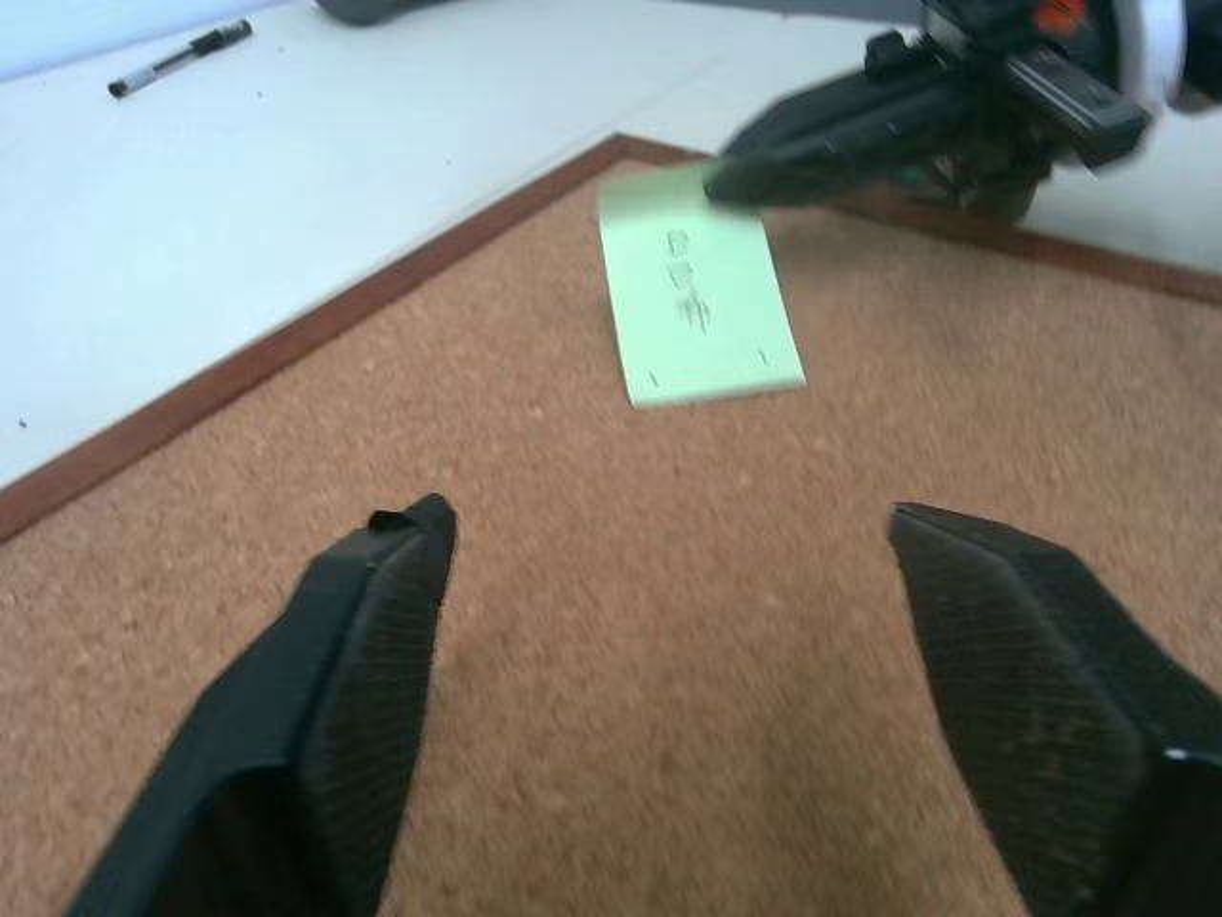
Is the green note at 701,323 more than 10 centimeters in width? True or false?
False
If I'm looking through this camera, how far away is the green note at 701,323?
Roughly 216 millimeters
